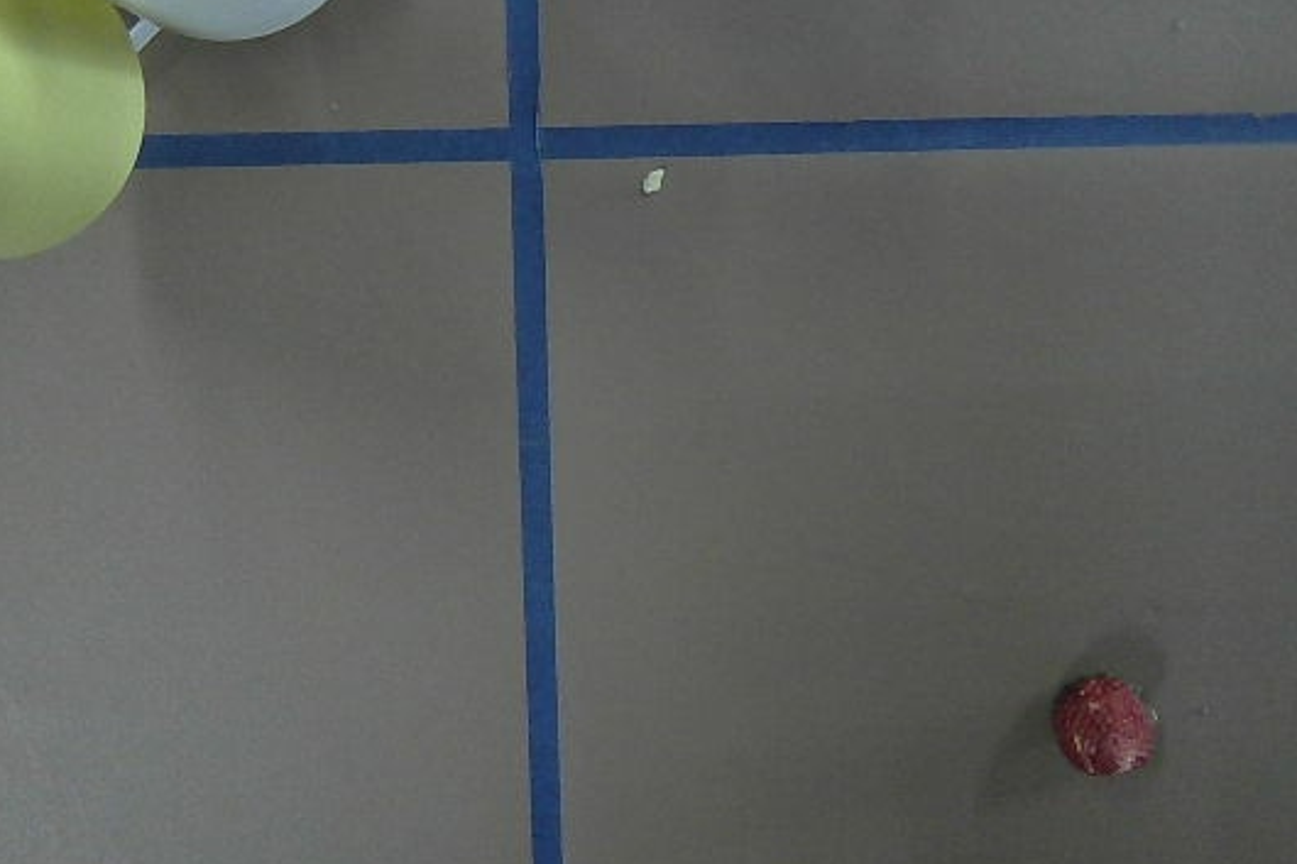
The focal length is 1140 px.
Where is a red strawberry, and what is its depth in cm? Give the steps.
Position in the image: (1104, 730)
Opposite edges: (1058, 741), (1151, 710)
Size in the image = sqrt((1151 - 1058)^2 + (741 - 710)^2) = 98 px
True size: about 3.1 cm
Depth = focal length * true size / size in the image = 1140 * 3.1 / 98 = 36.1 cm
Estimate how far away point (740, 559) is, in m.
0.37
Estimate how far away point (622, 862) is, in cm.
37.5
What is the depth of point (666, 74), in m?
0.35
